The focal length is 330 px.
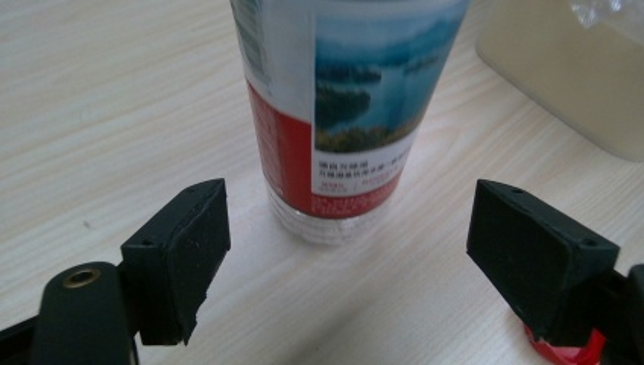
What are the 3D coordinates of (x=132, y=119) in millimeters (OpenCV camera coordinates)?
(-119, -40, 208)

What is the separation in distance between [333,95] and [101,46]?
241 mm

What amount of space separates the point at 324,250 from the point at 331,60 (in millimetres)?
109

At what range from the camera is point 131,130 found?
0.667 ft

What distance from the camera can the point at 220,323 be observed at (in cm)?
15.0

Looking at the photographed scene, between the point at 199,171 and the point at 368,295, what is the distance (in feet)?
0.378

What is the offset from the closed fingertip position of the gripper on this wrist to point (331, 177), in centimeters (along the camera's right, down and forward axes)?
(-0.7, -0.8, 0.4)

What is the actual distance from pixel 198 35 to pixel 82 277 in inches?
9.25

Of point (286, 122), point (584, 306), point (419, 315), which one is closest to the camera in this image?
point (584, 306)

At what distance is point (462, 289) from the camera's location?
159 millimetres

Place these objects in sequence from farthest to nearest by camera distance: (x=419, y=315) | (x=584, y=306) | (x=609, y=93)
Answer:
(x=609, y=93) → (x=419, y=315) → (x=584, y=306)

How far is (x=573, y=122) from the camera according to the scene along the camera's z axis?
0.209 metres

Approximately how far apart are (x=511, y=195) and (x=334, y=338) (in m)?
0.101

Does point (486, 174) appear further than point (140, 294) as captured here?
Yes

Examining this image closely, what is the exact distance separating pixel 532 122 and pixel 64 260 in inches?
11.14

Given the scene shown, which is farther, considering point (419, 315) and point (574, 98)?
point (574, 98)

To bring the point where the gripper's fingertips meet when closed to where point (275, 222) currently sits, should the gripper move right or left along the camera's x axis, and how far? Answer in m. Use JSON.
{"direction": "left", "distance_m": 0.034}

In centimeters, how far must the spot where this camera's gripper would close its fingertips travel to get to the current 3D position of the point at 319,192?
1.6

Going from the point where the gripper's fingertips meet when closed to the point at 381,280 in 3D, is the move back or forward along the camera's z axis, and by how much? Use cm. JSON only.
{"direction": "forward", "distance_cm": 4.8}

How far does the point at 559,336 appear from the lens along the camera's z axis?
0.069 meters

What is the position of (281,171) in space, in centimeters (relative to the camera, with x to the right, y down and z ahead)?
(-1.5, -0.4, 12.4)

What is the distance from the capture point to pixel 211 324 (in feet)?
0.492

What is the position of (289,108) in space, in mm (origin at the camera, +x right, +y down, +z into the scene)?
(-9, -21, 96)

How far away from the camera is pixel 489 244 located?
89 mm

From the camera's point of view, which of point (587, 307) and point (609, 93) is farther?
point (609, 93)

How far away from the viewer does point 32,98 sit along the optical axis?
0.215 metres

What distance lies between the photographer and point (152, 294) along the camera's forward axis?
66 mm
